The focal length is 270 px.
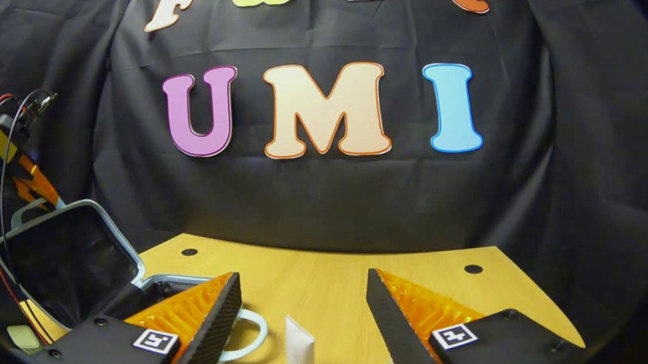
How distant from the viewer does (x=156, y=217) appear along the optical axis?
86.0 cm

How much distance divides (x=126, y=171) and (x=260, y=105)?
65.8cm

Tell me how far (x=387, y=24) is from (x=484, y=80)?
0.388 m

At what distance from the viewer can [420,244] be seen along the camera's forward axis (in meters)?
0.789

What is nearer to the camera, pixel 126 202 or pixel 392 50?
pixel 392 50

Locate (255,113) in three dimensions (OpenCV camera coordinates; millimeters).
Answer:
(-205, -236, 740)

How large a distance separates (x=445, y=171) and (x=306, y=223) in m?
0.466

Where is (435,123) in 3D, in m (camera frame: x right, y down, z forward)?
(0.340, -0.193, 0.713)

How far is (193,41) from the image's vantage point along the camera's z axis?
72.2cm

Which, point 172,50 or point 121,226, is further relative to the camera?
point 121,226

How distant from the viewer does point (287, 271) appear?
0.689 m

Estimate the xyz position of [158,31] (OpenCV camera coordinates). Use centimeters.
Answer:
(-67.5, -69.6, 72.9)

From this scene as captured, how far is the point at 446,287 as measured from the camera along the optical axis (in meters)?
0.577

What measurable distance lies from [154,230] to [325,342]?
0.832m

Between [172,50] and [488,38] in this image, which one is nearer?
[488,38]

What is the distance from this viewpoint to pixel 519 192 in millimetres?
731

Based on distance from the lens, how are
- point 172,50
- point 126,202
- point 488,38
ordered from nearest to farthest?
point 488,38
point 172,50
point 126,202

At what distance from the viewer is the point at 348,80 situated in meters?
0.724

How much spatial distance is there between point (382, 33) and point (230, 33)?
523mm

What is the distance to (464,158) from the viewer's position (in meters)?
0.715

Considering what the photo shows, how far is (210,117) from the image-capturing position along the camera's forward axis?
749mm

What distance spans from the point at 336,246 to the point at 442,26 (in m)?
0.926

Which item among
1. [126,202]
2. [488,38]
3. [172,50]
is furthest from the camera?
[126,202]
